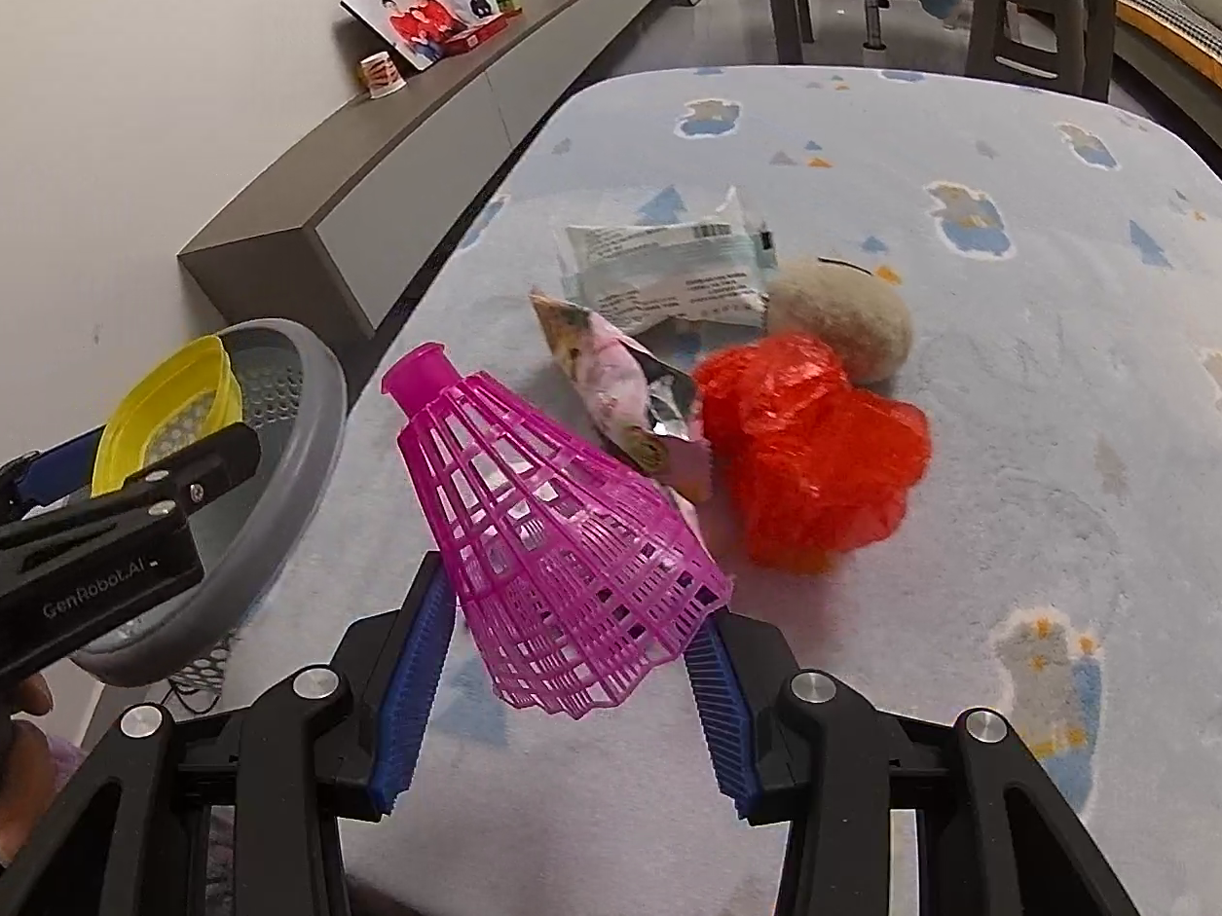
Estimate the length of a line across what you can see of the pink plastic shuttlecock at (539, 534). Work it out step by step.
True size ≈ 7.3 cm
Edges: (411, 352), (641, 678)
Size in the image = sqrt((641 - 411)^2 + (678 - 352)^2) = 399 px
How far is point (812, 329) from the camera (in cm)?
20.9
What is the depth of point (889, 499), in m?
0.15
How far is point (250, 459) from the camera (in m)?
0.17
